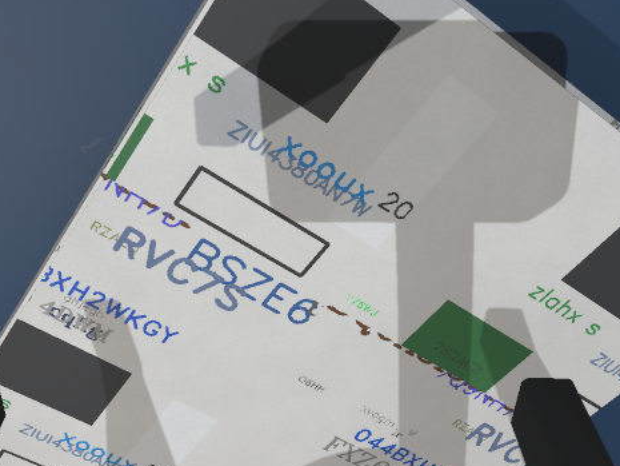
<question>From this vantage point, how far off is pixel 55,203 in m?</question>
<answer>About 0.197m.</answer>
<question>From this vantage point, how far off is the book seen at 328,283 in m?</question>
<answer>About 0.189m.</answer>
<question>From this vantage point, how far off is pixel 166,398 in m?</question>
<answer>About 0.210m.</answer>
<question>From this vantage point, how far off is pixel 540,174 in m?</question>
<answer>About 0.173m.</answer>
